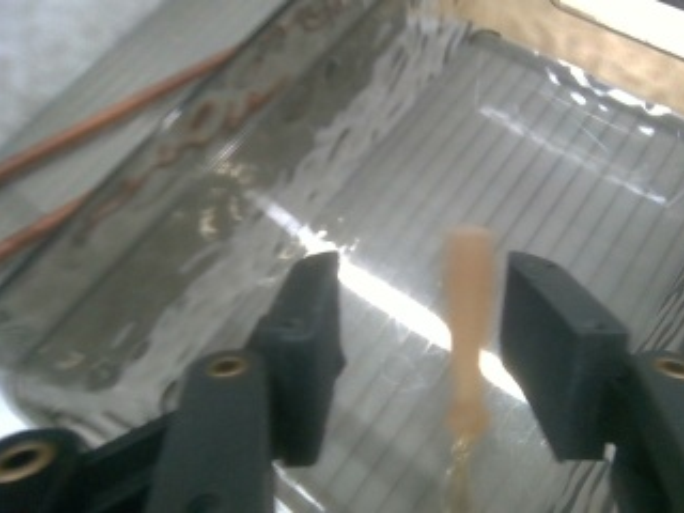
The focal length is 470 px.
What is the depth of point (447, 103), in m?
0.24
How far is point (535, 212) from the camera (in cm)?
21.6
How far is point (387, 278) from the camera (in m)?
0.21
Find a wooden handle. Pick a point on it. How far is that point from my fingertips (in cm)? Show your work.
Where the fingertips would meet: pixel (416, 283), depth ≈ 11.2 cm
Wooden handle: pixel (469, 240), depth ≈ 21.3 cm
Forward = object depth - fingertip depth = 21.3 - 11.2 = 10.1 cm
Right of the fingertips ≈ 3.2 cm
Down from the fingertips ≈ -1.4 cm
Straight-line distance = √(forward² + right² + down²) = √(10.1² + 3.2² + (-1.4)²) = 10.7 cm
